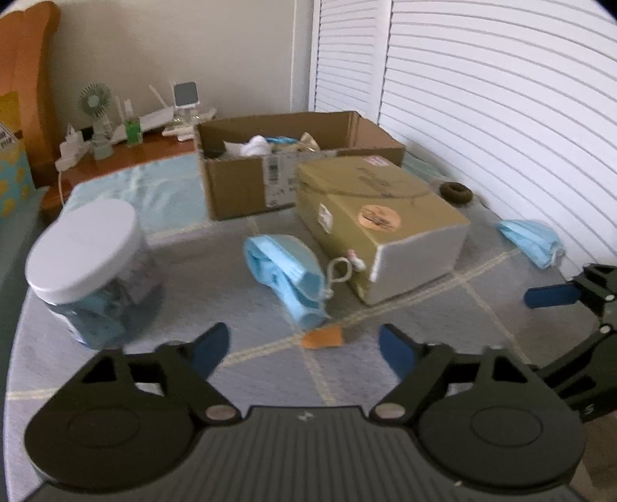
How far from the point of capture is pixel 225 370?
0.166 metres

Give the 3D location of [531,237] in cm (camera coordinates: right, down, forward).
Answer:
(24.6, -2.4, 24.0)

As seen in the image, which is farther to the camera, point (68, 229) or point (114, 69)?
point (114, 69)

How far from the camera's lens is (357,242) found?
0.624ft

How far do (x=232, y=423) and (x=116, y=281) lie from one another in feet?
0.547

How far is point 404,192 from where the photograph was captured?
216 mm

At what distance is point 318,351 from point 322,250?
9.7 centimetres

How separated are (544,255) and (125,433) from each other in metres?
0.347

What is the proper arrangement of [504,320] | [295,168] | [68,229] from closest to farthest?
[68,229] → [504,320] → [295,168]

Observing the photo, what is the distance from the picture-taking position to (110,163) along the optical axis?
0.547 metres

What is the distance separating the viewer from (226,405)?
0.199 ft

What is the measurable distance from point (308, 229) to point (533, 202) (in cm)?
28.8

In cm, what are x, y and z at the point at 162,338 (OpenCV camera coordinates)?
(-10.0, 5.6, 18.0)

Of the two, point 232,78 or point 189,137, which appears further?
point 232,78

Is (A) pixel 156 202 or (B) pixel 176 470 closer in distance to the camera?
(B) pixel 176 470

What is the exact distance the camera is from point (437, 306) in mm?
208

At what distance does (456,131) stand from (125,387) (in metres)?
0.471

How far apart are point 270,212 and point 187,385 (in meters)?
0.238

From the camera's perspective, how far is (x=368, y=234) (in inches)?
6.98

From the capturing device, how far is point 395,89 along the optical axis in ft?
1.496

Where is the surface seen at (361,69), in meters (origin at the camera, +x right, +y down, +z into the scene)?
(0.137, -0.459, 0.575)

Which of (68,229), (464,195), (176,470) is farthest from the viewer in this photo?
(464,195)

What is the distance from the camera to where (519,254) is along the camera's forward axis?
256 millimetres
